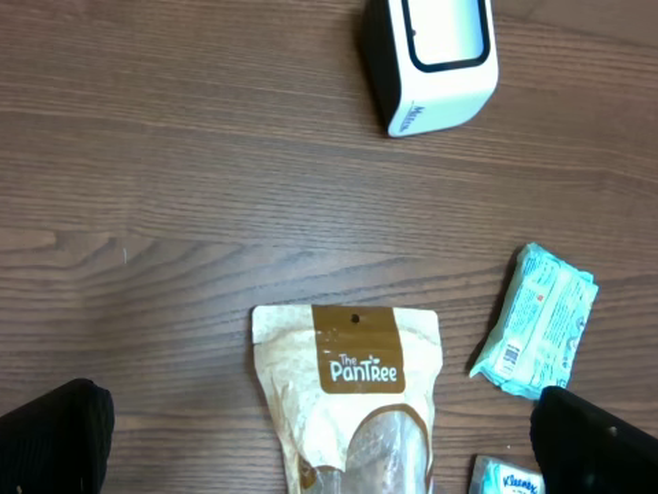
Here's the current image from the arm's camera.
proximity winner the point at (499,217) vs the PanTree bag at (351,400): the PanTree bag at (351,400)
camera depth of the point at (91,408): 9.0 cm
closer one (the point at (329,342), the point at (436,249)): the point at (329,342)
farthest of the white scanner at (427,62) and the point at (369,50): the point at (369,50)
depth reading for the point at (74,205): 31.5 cm
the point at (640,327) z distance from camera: 42.6 cm
